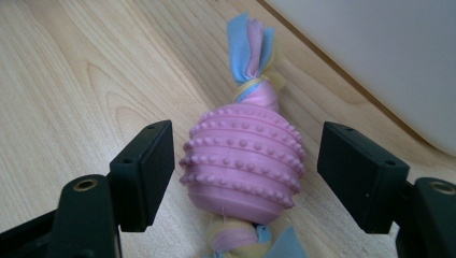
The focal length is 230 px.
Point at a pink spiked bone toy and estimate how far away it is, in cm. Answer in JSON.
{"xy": [241, 163], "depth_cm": 8.3}
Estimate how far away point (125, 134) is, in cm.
15.3
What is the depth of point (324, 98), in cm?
15.1
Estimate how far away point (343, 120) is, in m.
0.145
